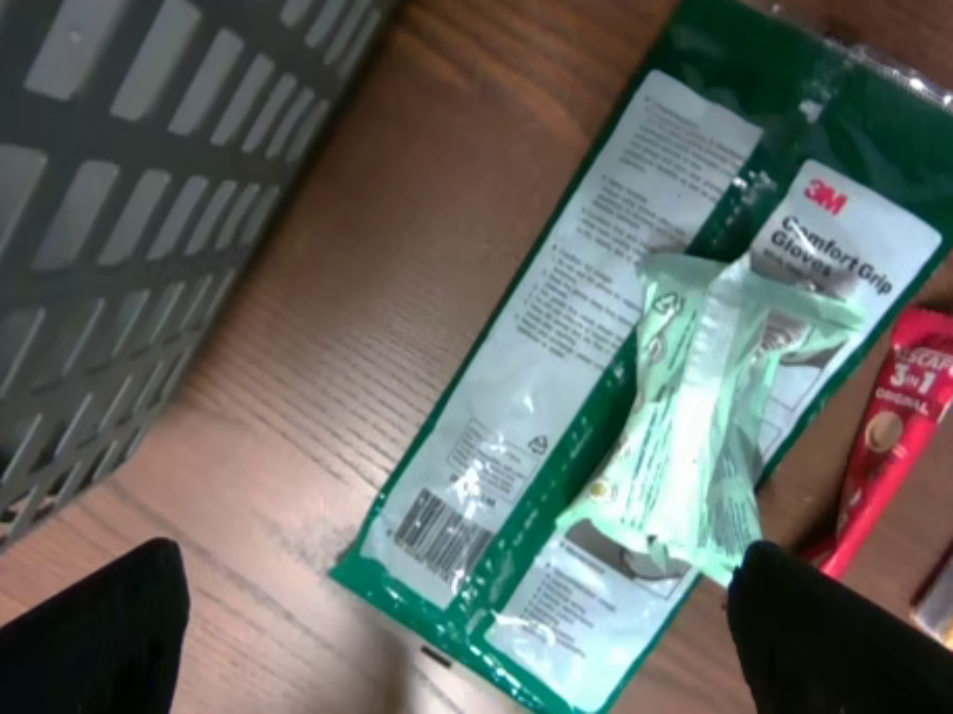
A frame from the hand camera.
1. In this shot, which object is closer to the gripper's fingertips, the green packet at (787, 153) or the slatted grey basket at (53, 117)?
the slatted grey basket
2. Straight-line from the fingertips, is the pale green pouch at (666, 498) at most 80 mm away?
no
